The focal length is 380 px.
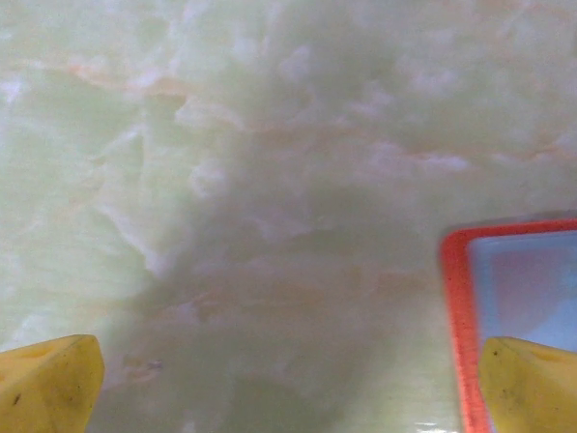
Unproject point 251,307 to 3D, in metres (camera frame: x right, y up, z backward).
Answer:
(-0.012, -0.030, -0.126)

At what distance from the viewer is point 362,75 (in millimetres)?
138

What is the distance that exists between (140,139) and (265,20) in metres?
0.063

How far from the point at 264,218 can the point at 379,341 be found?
0.183 ft

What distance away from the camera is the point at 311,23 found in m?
0.140

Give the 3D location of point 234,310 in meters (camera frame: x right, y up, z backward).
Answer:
(-0.018, -0.031, -0.125)

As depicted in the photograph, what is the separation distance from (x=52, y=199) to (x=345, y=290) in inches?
4.11

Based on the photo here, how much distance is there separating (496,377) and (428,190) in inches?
2.53

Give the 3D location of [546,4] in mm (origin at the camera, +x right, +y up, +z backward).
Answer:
(99, 81, -144)

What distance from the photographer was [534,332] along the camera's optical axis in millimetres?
126

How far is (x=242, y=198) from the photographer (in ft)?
0.428

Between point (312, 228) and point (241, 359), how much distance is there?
0.160 ft

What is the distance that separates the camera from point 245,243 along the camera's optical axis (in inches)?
5.06

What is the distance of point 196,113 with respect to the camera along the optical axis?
0.134 m

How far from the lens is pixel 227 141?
0.437 feet

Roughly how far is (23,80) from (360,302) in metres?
0.142

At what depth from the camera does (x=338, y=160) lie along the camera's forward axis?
0.437ft

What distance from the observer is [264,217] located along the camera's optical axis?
130 millimetres
